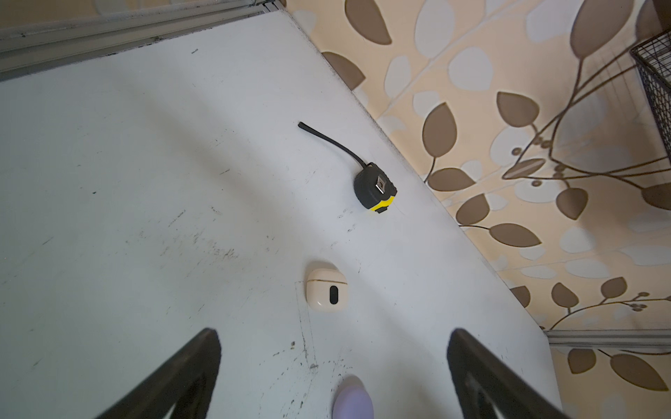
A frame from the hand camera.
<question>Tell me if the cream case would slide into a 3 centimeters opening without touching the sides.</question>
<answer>no</answer>
